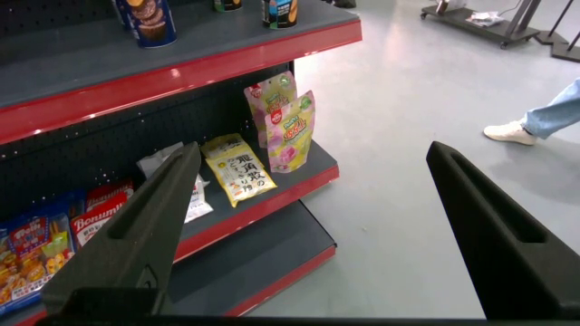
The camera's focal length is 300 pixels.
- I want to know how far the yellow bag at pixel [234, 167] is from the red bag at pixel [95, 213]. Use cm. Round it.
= 35
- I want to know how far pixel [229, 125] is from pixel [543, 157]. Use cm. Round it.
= 163
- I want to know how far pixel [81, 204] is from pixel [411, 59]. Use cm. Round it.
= 240
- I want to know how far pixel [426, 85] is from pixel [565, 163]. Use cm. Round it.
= 91
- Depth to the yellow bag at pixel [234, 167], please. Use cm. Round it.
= 84
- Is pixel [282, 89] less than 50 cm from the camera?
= Nope
